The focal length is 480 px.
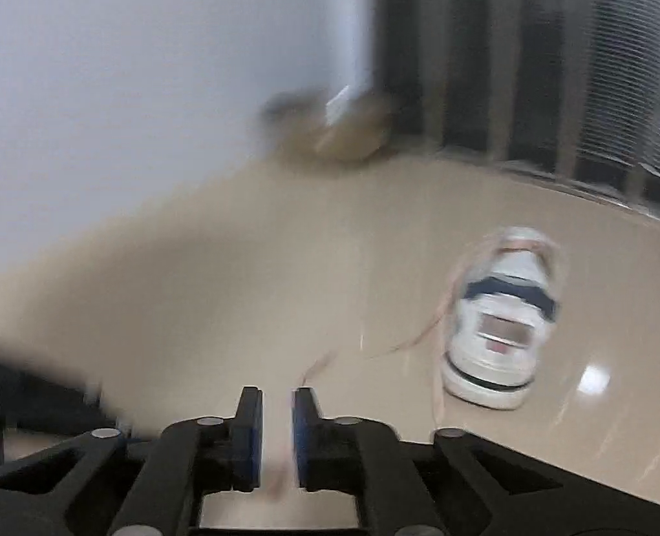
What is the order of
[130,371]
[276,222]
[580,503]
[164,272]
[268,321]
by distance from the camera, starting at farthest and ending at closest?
1. [276,222]
2. [164,272]
3. [268,321]
4. [130,371]
5. [580,503]

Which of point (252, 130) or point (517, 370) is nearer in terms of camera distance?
point (517, 370)

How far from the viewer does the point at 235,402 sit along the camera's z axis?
0.35m

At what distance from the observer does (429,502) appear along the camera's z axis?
6.6 centimetres

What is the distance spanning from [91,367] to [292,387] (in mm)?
175

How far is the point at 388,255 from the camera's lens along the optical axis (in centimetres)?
54.8

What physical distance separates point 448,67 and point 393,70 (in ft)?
0.39

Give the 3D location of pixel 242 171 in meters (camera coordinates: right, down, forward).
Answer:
(-0.147, -0.166, 0.803)

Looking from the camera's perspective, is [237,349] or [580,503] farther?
[237,349]

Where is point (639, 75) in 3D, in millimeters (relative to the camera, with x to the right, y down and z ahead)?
(527, -319, 638)

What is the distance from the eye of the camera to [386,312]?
0.45m

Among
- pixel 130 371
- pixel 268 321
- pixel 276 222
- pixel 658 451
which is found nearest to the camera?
pixel 658 451

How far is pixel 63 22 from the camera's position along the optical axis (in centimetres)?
49.4

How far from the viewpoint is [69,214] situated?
59.7 centimetres

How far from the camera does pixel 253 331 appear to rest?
16.56 inches

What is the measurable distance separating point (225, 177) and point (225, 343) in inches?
17.29

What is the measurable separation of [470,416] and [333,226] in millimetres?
334

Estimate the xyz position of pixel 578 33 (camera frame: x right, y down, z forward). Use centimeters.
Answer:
(43.0, -39.4, 66.7)

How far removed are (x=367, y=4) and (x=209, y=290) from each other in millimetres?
750

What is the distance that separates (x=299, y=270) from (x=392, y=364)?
0.564 ft

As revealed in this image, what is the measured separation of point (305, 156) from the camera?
0.82m

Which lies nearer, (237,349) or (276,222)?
(237,349)

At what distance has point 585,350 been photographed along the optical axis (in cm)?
39.3
